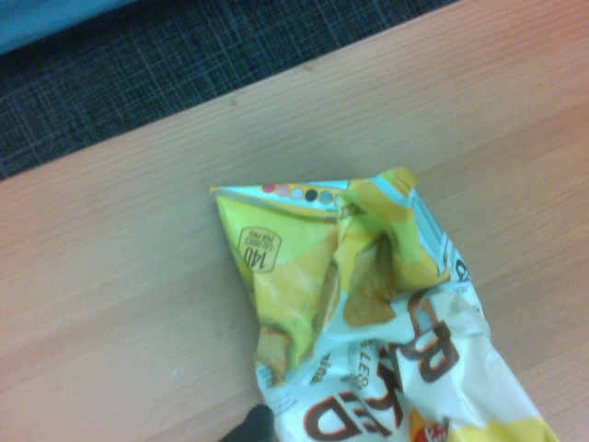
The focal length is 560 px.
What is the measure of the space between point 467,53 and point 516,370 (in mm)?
146

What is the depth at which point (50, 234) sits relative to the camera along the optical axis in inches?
9.34

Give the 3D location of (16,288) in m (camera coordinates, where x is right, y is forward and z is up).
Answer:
(-0.116, 0.234, -0.031)

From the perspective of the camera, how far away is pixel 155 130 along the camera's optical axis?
0.803 ft

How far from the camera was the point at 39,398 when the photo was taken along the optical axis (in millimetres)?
232

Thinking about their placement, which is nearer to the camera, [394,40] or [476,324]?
[476,324]

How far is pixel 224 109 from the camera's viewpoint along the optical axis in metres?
0.248

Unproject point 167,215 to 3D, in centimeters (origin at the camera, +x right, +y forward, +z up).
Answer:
(-5.5, 24.2, 0.0)

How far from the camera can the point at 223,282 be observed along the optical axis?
24.2 centimetres

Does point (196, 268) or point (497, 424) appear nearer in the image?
point (497, 424)

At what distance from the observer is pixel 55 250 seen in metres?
0.237

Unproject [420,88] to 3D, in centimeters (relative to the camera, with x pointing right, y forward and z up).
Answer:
(5.7, 25.7, 5.8)

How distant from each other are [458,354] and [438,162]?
0.096m

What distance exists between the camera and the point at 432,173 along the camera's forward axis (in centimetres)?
25.4

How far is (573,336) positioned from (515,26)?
0.476 ft

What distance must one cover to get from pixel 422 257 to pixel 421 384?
0.143 feet

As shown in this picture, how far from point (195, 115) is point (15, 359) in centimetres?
12.7

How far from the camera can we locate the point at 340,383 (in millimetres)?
214

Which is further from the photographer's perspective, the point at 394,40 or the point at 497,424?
the point at 394,40

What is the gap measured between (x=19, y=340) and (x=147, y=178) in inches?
3.33

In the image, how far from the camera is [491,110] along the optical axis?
0.851 ft
